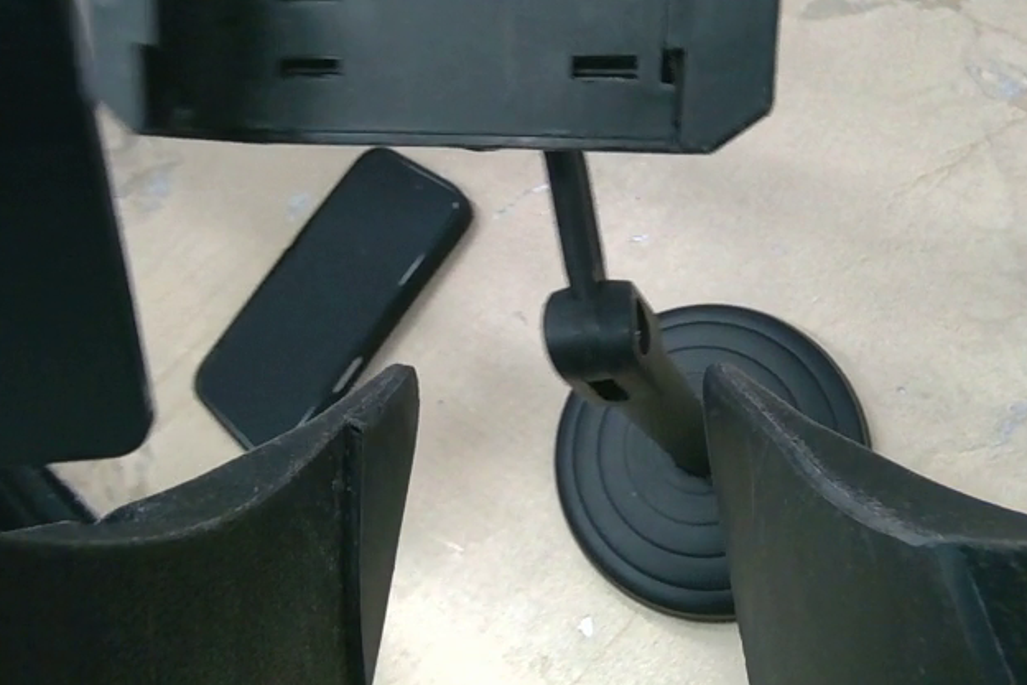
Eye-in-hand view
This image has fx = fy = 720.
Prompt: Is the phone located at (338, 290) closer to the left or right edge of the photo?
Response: left

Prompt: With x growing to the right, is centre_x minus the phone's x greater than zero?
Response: yes

